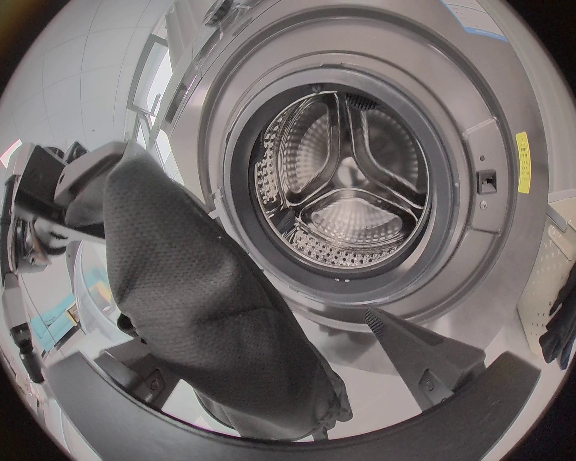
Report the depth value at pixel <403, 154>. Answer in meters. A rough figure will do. about 0.31 meters
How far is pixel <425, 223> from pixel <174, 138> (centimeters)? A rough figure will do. about 48 centimeters
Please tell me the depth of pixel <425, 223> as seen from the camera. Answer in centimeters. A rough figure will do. about 16 centimeters
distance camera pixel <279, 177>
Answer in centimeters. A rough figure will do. about 52 centimeters
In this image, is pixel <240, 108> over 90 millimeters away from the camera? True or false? true
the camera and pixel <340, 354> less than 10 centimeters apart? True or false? false
